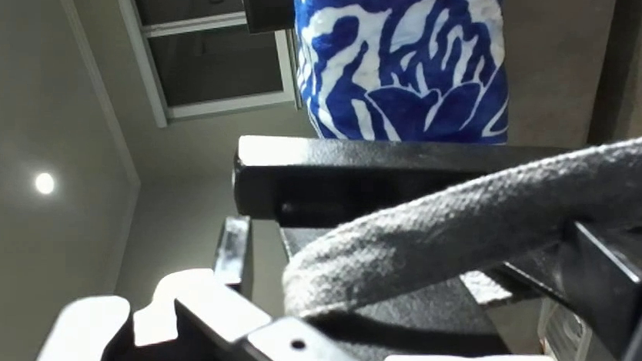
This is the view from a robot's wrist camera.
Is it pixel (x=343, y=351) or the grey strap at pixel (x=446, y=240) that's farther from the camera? grey strap at pixel (x=446, y=240)
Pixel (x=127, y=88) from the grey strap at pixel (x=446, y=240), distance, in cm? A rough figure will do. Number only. 453
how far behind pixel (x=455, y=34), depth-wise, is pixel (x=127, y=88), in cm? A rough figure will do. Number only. 323
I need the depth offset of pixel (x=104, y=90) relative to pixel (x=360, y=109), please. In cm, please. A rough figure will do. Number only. 312
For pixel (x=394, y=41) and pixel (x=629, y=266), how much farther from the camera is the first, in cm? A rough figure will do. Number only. 99
